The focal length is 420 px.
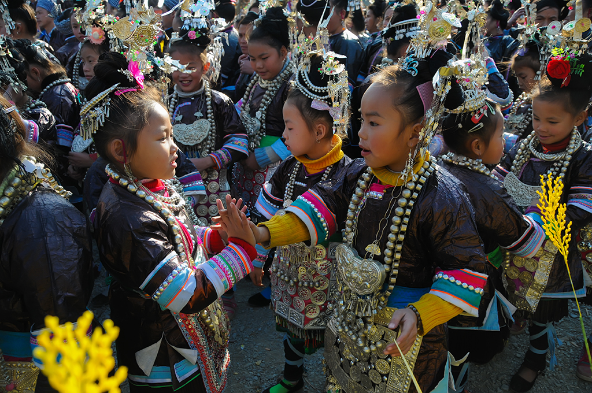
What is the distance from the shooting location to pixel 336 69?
2420 mm

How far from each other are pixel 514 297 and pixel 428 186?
140 centimetres

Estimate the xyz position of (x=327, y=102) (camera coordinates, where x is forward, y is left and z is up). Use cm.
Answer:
(251, -19, 56)

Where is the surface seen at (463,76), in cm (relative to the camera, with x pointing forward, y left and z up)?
(163, -65, 47)

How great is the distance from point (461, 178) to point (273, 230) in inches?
40.4

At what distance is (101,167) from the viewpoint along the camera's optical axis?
9.85ft

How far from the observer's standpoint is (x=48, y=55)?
170 inches

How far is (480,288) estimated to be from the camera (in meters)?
1.59

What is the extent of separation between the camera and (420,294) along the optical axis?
182 cm

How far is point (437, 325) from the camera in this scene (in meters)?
1.63

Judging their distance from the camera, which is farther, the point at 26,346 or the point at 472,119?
the point at 472,119

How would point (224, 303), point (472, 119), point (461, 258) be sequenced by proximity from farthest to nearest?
point (224, 303) → point (472, 119) → point (461, 258)

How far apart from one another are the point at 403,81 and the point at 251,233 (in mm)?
929

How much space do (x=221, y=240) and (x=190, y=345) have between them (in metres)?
0.56

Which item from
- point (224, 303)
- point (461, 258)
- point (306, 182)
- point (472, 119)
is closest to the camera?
point (461, 258)

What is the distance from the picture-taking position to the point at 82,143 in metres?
3.96

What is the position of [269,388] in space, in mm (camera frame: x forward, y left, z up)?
(2928, 188, -1339)

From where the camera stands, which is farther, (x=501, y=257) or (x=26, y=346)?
(x=501, y=257)

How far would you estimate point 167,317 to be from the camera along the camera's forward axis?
188 cm

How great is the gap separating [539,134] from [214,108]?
2.55m

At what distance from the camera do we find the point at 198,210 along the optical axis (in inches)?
140

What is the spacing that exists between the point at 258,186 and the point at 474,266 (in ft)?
8.45

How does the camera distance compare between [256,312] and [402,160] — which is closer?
[402,160]
